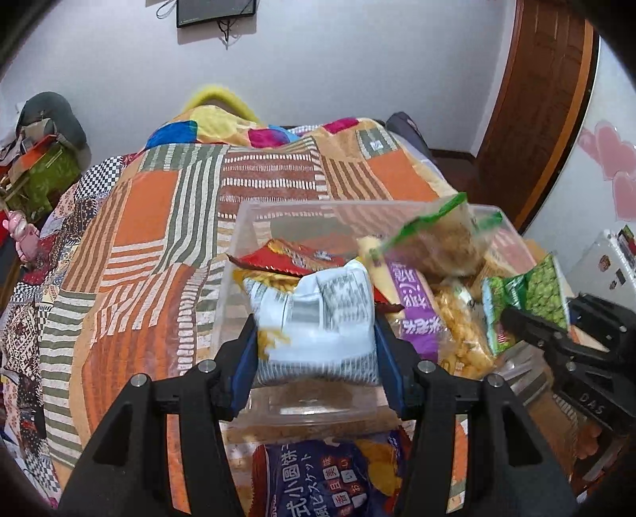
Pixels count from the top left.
Of the two, point 394,127 and point 406,273, which is closest to the camera?
Point 406,273
Checking: how far is point 406,273 from point 463,411? Use cm.
Around 11.1 centimeters
Which sits closer to the camera, point 488,157 or point 463,411, in this frame?
Point 463,411
Is point 242,159 or point 352,236 the nearer one?
Point 352,236
How far does point 324,144 lie from the point of view of this shot? Use cm.
Around 52.0 centimeters
